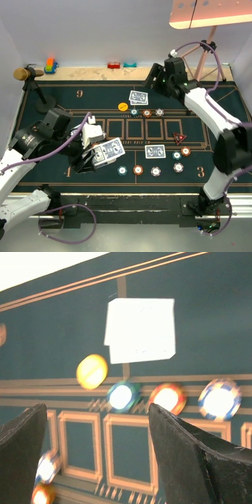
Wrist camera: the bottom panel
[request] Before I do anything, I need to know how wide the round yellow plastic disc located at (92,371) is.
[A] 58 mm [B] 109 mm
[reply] A
